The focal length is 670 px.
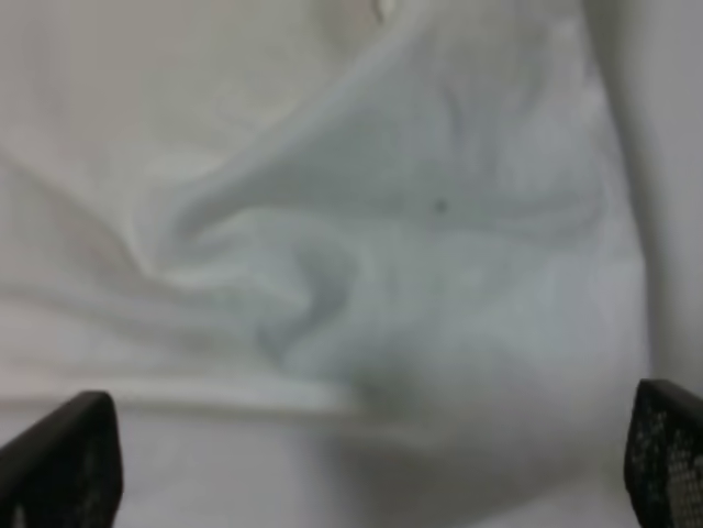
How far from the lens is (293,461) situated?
0.824 feet

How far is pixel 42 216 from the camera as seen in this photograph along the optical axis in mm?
229

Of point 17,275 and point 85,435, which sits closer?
point 85,435

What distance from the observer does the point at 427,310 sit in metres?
0.240

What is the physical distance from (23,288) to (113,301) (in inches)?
1.10

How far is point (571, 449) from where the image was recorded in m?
0.255

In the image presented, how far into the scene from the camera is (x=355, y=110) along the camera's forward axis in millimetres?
233

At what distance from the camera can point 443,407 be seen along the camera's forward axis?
0.250m

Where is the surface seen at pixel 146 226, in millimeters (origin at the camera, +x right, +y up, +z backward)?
(-70, 13, -227)

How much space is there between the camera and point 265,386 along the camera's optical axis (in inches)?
9.65

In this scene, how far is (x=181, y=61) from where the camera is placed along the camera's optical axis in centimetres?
23.3

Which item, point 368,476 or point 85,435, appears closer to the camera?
point 85,435

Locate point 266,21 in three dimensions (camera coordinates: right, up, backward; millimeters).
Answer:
(-30, 84, -233)

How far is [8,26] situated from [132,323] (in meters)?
0.109

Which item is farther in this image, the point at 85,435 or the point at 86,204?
the point at 86,204

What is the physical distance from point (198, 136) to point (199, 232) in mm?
35

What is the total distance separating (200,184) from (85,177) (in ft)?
0.126

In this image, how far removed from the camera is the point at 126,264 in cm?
23.2

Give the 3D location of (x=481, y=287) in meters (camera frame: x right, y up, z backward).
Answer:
(0.046, -0.008, -0.242)

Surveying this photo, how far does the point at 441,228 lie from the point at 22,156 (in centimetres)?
14.5

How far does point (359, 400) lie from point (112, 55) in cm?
14.9
